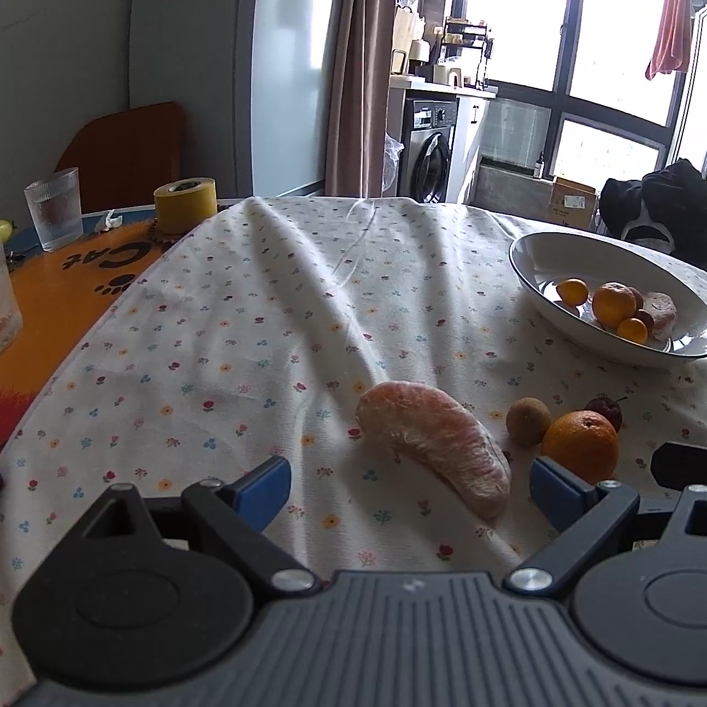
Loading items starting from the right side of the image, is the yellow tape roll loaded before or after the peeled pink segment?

after

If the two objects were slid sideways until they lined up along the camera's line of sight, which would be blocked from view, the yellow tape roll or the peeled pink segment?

the yellow tape roll

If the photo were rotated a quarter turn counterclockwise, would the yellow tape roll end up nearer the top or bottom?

bottom

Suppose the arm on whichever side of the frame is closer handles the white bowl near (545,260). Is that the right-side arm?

yes

